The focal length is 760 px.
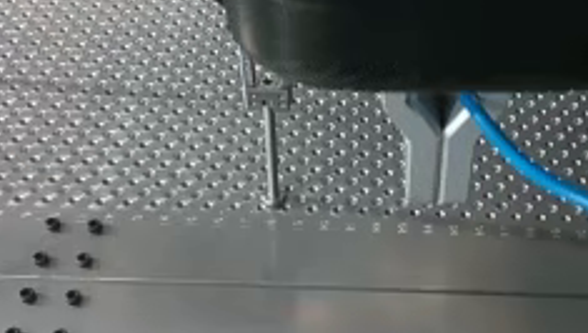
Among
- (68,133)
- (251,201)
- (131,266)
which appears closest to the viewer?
(131,266)

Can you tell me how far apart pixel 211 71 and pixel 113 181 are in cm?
14.5

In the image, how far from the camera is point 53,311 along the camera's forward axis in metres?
0.539

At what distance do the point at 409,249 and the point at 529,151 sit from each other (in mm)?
149

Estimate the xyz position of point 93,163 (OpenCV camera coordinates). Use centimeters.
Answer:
(-15.8, -0.2, 62.8)

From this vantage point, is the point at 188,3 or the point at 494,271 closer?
the point at 494,271

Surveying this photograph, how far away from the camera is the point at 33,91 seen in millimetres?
682

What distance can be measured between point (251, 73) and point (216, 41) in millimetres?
222

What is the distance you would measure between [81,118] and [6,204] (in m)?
0.097

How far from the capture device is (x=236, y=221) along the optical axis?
58.6 cm

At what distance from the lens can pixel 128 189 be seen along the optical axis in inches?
23.97

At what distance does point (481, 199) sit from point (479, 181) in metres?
0.018

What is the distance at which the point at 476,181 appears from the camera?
2.001 feet

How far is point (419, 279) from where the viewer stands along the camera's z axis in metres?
0.549

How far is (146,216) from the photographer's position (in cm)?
59.1

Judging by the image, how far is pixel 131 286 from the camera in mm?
550

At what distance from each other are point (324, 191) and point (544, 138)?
0.201 meters

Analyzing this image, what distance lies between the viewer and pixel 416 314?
1.740ft

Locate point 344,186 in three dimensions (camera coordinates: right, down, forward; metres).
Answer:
(0.040, 0.016, 0.609)

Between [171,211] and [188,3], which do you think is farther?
[188,3]

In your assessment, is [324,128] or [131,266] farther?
[324,128]

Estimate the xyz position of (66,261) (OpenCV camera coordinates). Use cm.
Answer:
(-16.0, 6.7, 56.6)

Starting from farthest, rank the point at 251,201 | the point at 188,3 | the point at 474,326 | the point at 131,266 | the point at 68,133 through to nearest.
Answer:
1. the point at 188,3
2. the point at 68,133
3. the point at 251,201
4. the point at 131,266
5. the point at 474,326
